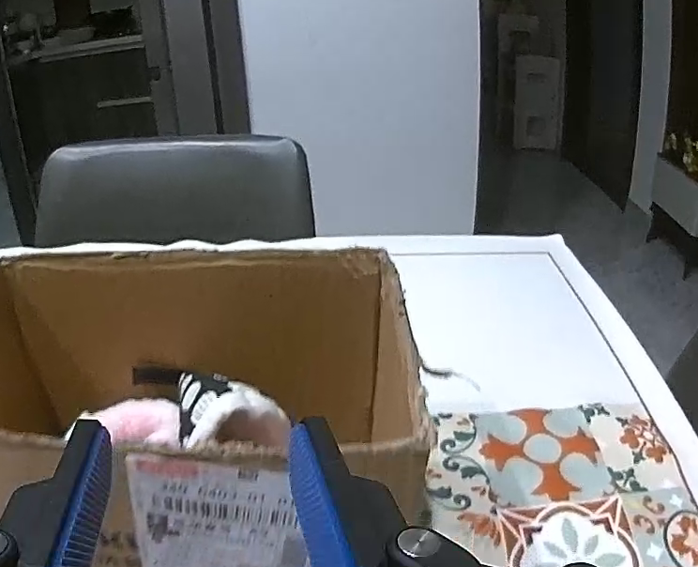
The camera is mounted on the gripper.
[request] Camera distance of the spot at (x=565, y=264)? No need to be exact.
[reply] About 0.62 m
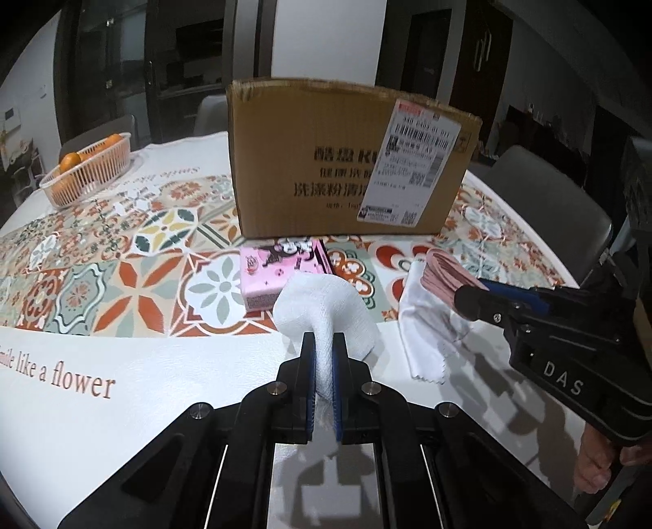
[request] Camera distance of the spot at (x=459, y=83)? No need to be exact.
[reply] About 1.61 m
